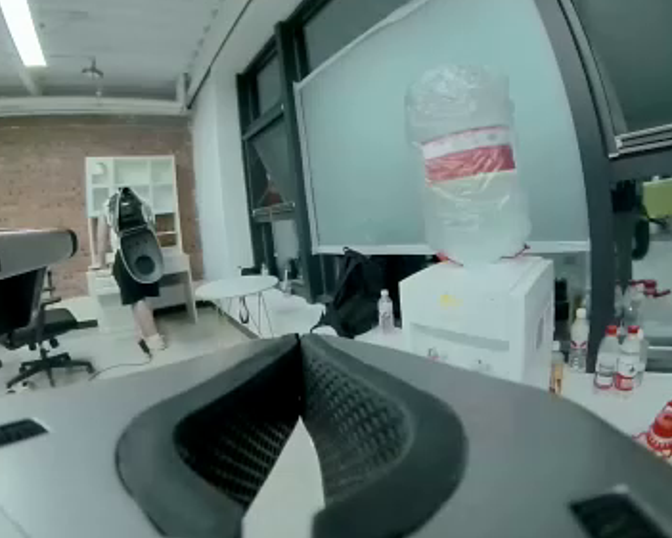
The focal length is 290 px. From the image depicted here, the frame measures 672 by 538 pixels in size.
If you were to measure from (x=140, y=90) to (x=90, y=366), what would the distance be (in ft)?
11.533

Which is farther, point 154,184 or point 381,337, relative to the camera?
point 154,184

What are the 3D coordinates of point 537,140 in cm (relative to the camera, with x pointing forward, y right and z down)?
(96.9, 81.6, -45.7)

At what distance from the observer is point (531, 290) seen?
1.884ft

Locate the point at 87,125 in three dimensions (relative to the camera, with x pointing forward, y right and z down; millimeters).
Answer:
(2631, -3260, -1702)

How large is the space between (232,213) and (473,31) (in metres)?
2.680

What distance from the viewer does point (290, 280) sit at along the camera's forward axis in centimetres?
263.6

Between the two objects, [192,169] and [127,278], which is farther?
[192,169]

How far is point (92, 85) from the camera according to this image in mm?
2498

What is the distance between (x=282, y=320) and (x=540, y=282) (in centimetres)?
174.7

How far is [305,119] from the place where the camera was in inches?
80.60

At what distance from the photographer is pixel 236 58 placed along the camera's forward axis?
2406 millimetres

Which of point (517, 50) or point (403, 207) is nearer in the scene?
point (517, 50)

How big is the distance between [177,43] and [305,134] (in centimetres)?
203.7

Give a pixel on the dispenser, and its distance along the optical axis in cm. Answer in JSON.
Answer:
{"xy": [477, 309], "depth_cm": 62.3}

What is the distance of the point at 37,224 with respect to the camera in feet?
8.149

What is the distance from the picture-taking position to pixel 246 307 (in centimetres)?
260.9

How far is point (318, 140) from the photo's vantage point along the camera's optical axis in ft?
6.535
